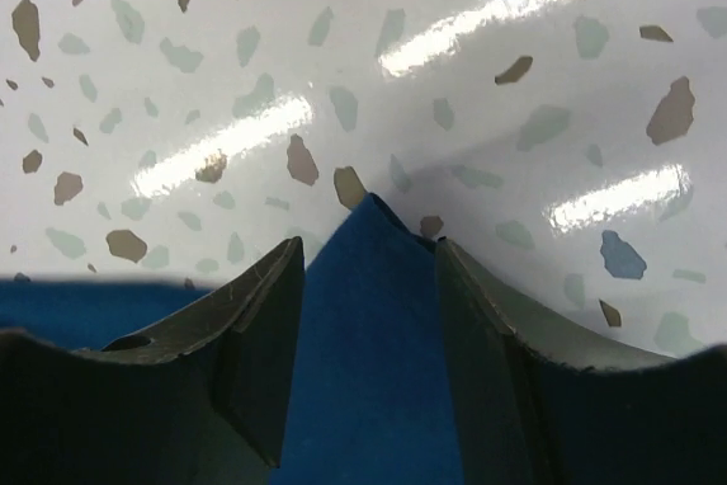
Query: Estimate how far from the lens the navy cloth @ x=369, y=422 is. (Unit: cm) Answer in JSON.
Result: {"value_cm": 20.7}
